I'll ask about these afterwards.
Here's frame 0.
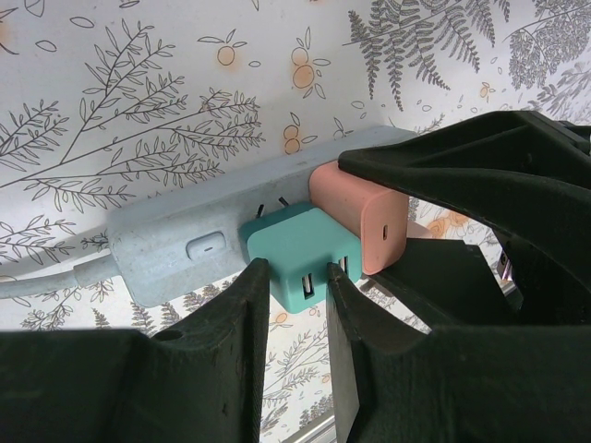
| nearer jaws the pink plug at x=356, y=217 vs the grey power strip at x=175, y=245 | The pink plug. |
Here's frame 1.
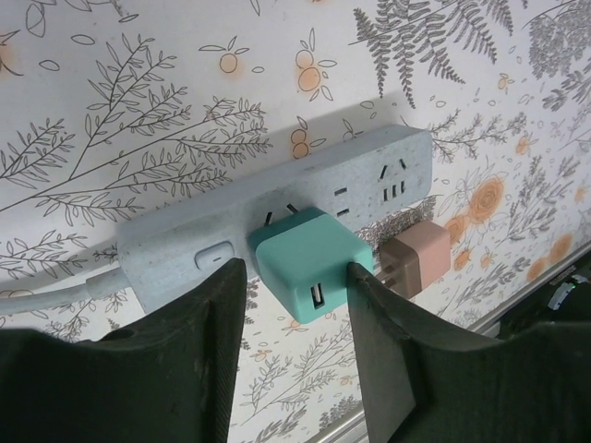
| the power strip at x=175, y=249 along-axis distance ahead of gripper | 0.4 in. |
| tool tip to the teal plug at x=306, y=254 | 0.3 in. |
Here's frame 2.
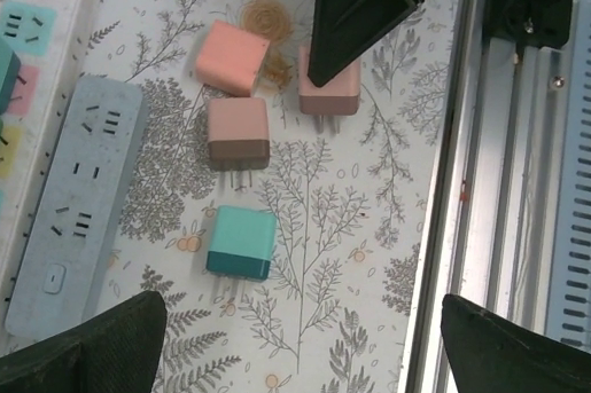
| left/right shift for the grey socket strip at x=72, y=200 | Left: 5.7 in. |
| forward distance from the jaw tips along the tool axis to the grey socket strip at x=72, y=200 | 4.8 in. |
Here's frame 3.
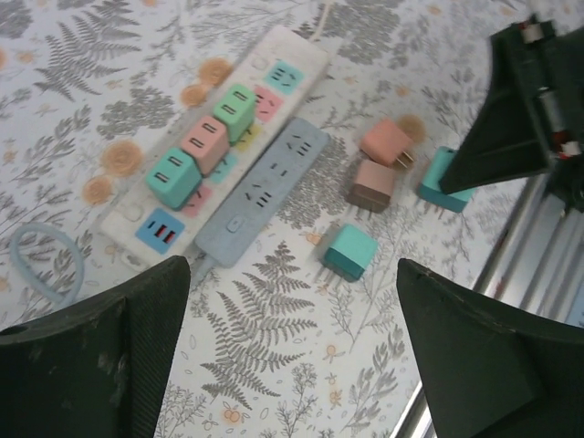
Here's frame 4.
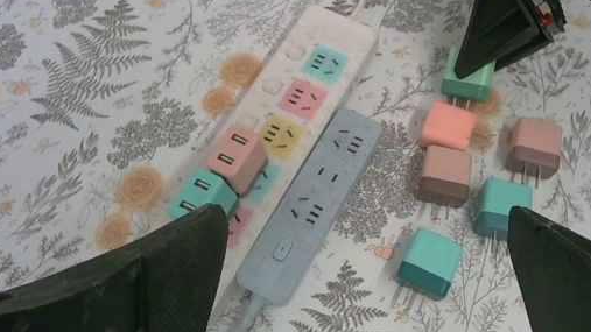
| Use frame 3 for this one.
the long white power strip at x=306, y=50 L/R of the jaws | Right. |
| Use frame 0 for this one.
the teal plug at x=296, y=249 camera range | 5.9 in. |
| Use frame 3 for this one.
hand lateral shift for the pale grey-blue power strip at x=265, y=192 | Left: 1.0 in. |
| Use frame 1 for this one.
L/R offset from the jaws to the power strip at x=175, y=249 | Left: 2.0 in. |
